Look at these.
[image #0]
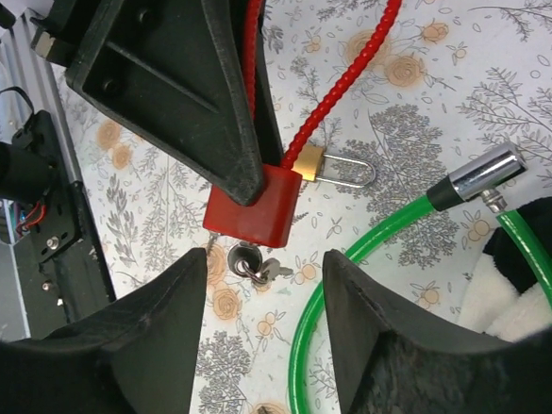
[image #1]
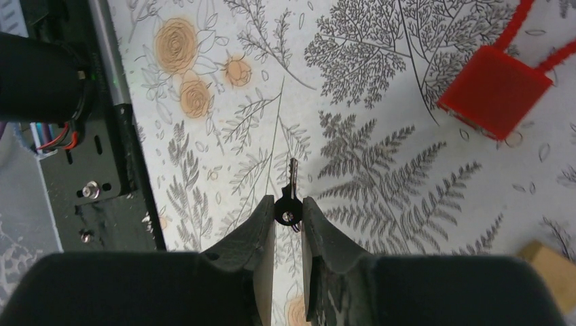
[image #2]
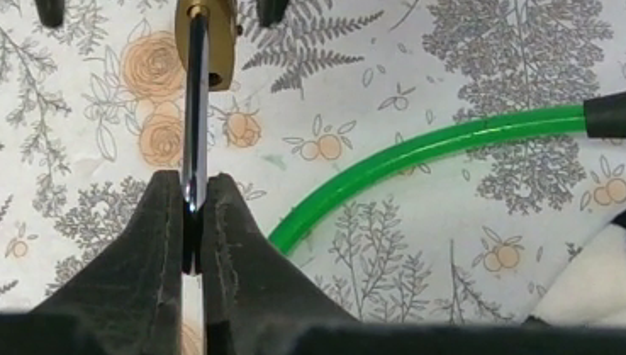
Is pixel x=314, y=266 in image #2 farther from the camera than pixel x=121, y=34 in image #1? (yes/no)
Yes.
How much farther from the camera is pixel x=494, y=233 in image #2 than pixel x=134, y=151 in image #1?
121 mm.
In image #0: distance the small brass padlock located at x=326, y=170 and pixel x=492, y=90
138 mm.
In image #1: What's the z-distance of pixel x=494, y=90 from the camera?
128 mm.
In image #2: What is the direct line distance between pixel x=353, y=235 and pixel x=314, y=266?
23 mm.
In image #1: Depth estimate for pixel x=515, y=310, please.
30 mm.
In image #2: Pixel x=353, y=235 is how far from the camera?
358 mm.
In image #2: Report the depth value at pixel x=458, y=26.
383 mm.
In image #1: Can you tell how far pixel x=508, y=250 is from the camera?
149 mm.
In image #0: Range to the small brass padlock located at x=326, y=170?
348 mm.
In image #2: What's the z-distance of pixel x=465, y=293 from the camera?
352 mm.
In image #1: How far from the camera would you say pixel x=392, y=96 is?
161 mm.
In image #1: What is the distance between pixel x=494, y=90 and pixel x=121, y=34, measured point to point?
254 mm.
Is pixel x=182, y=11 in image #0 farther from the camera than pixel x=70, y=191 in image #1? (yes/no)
No.
